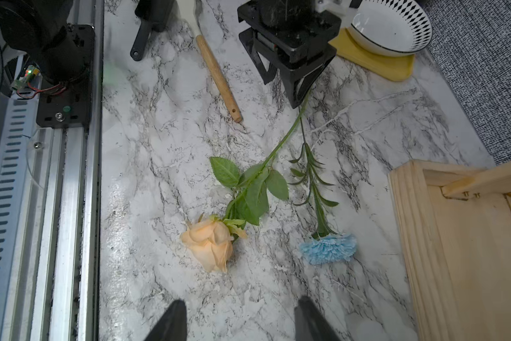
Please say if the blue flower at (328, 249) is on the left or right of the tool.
right
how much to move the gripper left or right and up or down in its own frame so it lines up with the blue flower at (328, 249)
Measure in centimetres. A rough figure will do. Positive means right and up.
11, -10
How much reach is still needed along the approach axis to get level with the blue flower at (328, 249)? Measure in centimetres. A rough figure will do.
16
